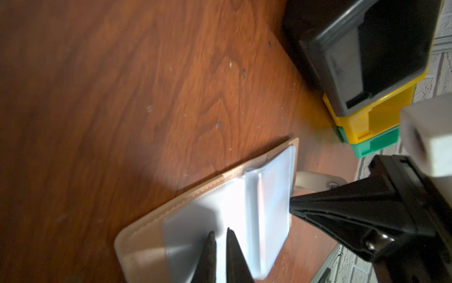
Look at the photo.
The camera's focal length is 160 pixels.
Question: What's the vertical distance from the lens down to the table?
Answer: 6.8 centimetres

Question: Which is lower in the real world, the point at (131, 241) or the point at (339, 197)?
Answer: The point at (131, 241)

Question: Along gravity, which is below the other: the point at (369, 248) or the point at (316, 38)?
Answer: The point at (316, 38)

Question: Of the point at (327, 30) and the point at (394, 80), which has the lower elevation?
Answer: The point at (327, 30)

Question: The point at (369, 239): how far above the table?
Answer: 7.0 centimetres

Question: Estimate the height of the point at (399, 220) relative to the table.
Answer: 8.2 centimetres

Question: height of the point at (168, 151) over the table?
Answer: 0.0 centimetres

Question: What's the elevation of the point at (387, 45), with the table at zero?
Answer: 5.5 centimetres

